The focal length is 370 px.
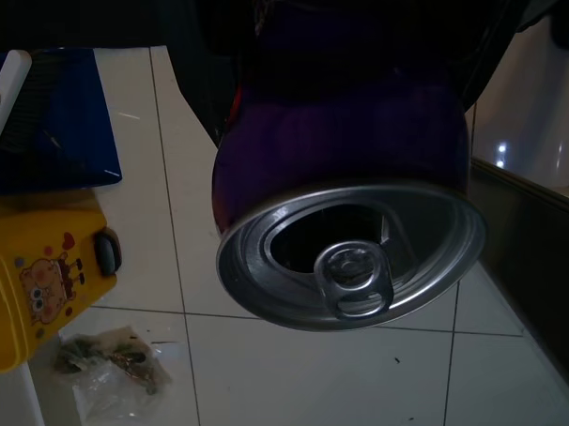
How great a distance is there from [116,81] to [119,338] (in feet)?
1.682

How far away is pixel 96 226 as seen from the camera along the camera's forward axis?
0.684 meters

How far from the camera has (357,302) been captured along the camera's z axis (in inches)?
2.76

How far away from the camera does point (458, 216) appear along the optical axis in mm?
66

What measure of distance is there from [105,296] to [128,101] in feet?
1.291

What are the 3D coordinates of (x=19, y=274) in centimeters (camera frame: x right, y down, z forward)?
(-36.1, 8.4, 50.6)

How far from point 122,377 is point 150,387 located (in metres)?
0.062

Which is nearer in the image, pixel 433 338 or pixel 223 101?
pixel 223 101

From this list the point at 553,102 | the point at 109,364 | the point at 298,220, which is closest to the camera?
the point at 298,220

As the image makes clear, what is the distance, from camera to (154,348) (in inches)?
30.21

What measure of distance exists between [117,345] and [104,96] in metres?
0.501

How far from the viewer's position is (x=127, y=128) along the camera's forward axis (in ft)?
2.095

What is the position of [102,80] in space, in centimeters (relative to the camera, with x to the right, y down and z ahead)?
(-30.0, -22.0, 62.0)

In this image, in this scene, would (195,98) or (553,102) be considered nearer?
(195,98)

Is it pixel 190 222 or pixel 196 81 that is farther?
pixel 190 222

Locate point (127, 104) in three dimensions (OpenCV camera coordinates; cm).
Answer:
(-26.2, -18.1, 62.5)

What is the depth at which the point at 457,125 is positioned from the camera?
6.3cm

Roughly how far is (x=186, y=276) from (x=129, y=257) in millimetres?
120

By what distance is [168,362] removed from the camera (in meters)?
0.771

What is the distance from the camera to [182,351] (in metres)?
0.756

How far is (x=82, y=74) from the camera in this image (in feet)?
2.032

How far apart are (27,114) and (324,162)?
0.725 metres

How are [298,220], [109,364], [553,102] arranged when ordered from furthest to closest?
[109,364] → [553,102] → [298,220]
